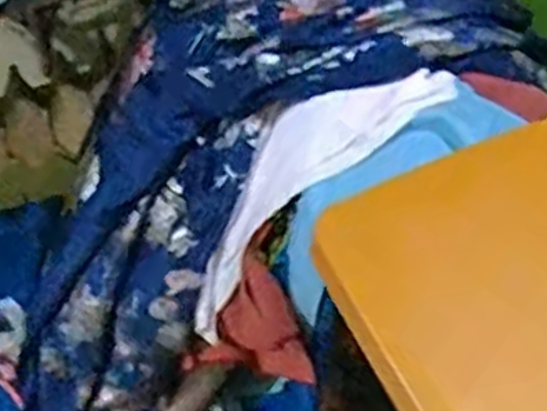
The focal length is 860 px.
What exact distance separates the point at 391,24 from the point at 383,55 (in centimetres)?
5.7

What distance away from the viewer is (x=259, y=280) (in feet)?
3.406

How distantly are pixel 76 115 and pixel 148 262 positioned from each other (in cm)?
43.4

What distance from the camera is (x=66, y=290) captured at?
1242mm

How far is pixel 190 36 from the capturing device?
1.155 metres

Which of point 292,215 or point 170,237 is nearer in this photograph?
point 292,215

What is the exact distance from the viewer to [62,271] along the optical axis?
1.252m

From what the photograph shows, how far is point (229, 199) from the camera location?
3.574 ft

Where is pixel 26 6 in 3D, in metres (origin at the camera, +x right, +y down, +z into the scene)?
(-0.502, -0.405, 1.765)

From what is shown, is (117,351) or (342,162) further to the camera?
(117,351)

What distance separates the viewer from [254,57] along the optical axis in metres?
1.091

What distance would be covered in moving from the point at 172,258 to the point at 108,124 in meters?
0.242

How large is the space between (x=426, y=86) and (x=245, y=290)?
1.082 ft

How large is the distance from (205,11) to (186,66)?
0.078 meters

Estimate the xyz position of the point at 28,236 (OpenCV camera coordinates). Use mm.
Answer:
(-434, 55, 1527)

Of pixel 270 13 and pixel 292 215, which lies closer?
pixel 292 215

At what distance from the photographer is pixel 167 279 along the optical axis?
1145 millimetres

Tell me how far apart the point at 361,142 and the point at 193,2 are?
361 mm

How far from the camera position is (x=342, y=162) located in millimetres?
972

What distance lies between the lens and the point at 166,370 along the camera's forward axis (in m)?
1.261

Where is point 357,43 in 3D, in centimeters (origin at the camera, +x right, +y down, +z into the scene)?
(10.2, -19.6, 104.9)
